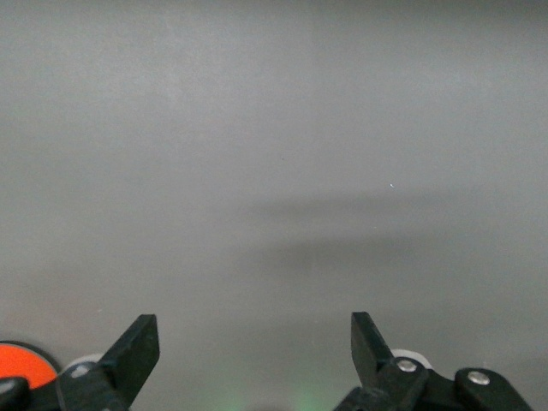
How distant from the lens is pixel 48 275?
54.7 centimetres

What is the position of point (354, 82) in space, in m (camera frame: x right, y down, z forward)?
(0.120, -0.197, 0.515)

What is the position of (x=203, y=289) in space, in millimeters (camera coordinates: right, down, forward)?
(-128, 141, 579)

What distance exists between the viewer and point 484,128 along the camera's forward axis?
21.77 inches

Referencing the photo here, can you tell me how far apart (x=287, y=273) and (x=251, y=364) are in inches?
7.72

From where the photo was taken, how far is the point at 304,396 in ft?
2.147

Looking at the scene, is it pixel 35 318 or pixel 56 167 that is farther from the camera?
pixel 35 318

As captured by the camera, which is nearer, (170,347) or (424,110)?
(424,110)

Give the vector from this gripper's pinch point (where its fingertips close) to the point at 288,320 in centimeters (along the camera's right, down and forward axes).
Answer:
(3.3, 14.3, 44.5)

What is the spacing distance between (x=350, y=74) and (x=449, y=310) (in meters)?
0.474

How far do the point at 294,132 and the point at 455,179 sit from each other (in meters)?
0.295

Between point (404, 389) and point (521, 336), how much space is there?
0.762 m

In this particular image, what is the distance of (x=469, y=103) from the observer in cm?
54.0

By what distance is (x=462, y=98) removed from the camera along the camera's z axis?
537 mm

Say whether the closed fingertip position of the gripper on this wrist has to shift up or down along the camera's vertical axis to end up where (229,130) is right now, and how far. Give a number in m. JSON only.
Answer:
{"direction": "up", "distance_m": 0.185}

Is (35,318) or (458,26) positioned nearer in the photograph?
(458,26)

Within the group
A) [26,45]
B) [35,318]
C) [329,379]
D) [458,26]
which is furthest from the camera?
[329,379]

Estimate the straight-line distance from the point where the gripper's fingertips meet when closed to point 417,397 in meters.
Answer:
0.088

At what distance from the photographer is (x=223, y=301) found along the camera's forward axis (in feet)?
1.929

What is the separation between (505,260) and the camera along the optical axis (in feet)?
2.034

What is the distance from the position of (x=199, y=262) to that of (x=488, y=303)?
0.555 metres

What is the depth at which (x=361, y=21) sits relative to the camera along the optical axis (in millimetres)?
494

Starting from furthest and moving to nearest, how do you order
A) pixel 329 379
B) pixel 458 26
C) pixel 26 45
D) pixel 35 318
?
1. pixel 329 379
2. pixel 35 318
3. pixel 458 26
4. pixel 26 45

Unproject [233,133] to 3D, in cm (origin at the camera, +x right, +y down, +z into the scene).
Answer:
(-6.8, -11.9, 51.7)

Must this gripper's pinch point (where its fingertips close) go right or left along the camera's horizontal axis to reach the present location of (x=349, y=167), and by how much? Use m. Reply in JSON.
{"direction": "right", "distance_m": 0.131}

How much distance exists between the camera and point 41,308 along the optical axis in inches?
22.05

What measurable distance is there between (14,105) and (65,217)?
175 mm
